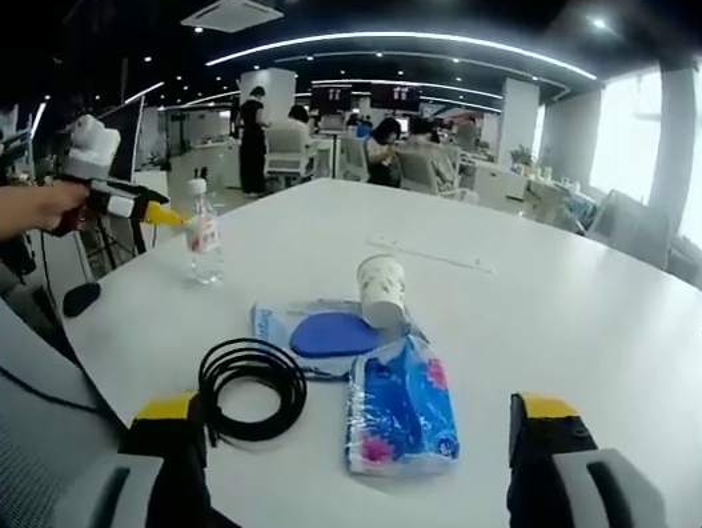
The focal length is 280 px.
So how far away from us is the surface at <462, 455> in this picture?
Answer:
Approximately 20.9 centimetres
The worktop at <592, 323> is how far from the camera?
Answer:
Approximately 39.1 centimetres
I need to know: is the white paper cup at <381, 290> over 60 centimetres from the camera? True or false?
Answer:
False
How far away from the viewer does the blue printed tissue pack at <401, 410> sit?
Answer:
Approximately 23.3 centimetres
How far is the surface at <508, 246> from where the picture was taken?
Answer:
Approximately 69.8 centimetres
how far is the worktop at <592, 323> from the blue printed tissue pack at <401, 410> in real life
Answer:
Approximately 45.4 centimetres
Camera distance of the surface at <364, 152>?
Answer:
Approximately 250.0 centimetres
